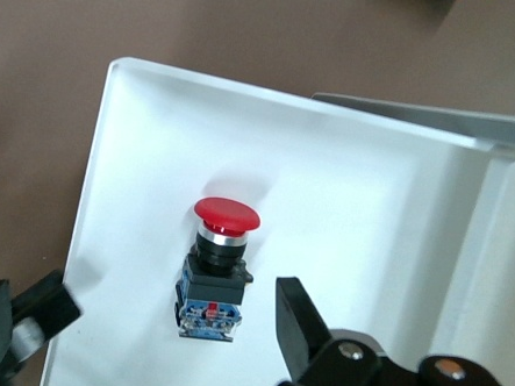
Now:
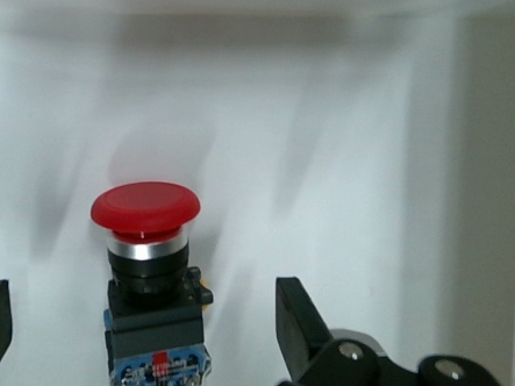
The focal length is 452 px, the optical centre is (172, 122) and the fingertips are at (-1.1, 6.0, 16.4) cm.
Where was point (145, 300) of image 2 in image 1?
[212, 269]
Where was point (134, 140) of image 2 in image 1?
[228, 170]
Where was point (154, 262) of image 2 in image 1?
[224, 247]
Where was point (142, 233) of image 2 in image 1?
[222, 228]
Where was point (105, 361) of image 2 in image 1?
[174, 298]
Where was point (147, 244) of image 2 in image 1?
[222, 236]
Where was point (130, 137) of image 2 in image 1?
[226, 168]
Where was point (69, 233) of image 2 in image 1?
[170, 215]
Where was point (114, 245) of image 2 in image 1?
[202, 231]
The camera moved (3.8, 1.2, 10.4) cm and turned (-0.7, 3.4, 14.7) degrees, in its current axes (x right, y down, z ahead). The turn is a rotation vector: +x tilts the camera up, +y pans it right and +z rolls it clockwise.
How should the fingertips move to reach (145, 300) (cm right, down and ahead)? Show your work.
Match in image 1: (212, 269)
Lens distortion: small
Corrected for the turn = (212, 269) rotated by (0.7, -3.4, -14.7) degrees = (220, 251)
Shift in x = 220 - 145 = 75 px
Pixels from centre = 220 - 172 = 48 px
Depth = (focal length × move right - pixels from centre × move ahead) / shift = (452 × 3.8 - 48 × 10.4) / 75 = (1717.6 - 499.2) / 75 = 1218.4 / 75 = 16.2 cm
Right of the camera = (x - centre x) × depth / focal length = (145 - 172) × 16.2 / 452 = -1.0 cm
Down from the camera = (y - centre y) × depth / focal length = (300 - 122) × 16.2 / 452 = 6.4 cm
From the fingertips = (right, down, depth) - fingertips = (-1.0, 6.4, 16.2) - (-1.1, 6.0, 16.4) = (0.1, 0.4, -0.2) cm
Is that point where the fingertips would close? yes
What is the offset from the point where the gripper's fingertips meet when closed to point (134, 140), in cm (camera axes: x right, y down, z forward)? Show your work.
Match in image 1: (228, 170)
Lens distortion: small
Corrected for the turn = (228, 170) rotated by (0.7, -3.4, -14.7) degrees = (211, 152)
Shift in x = 211 - 134 = 77 px
Pixels from centre = 211 - 172 = 39 px
Depth = (focal length × move right - pixels from centre × move ahead) / shift = (452 × 3.8 - 39 × 10.4) / 77 = (1717.6 - 405.6) / 77 = 1312 / 77 = 17.0 cm
Right of the camera = (x - centre x) × depth / focal length = (134 - 172) × 17.0 / 452 = -1.4 cm
Down from the camera = (y - centre y) × depth / focal length = (140 - 122) × 17.0 / 452 = 0.7 cm
From the fingertips = (right, down, depth) - fingertips = (-1.4, 0.7, 17.0) - (-1.1, 6.0, 16.4) = (-0.3, -5.3, 0.6) cm
Is that point where the fingertips would close? no
